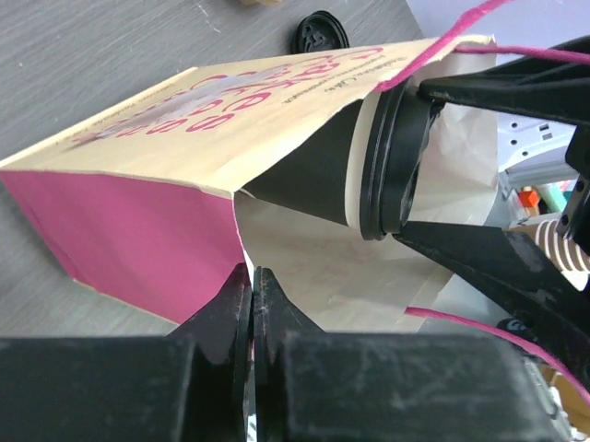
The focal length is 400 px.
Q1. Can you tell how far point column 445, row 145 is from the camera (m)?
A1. 0.247 m, roughly.

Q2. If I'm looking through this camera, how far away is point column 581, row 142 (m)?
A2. It's about 0.201 m away.

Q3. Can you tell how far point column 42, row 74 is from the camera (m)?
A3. Point column 42, row 74 sits about 0.336 m away.

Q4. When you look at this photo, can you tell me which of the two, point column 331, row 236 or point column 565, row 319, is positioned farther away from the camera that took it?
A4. Farther: point column 331, row 236

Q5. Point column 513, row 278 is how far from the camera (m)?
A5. It's roughly 0.198 m from the lens.

